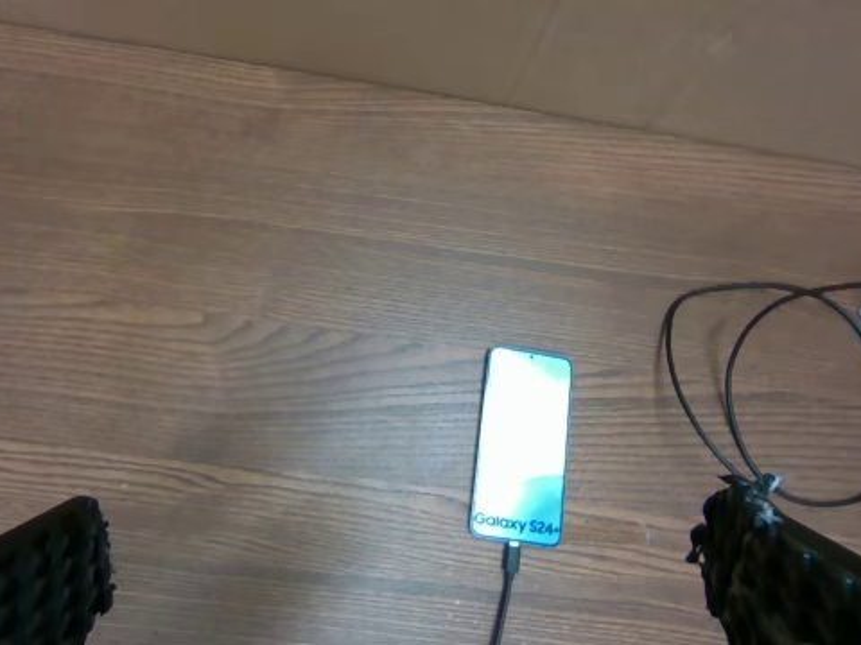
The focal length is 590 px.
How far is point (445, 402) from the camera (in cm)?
49.6
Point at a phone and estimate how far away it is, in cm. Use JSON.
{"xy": [524, 418], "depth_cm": 49.2}
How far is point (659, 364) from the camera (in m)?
0.528
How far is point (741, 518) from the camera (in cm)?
8.6
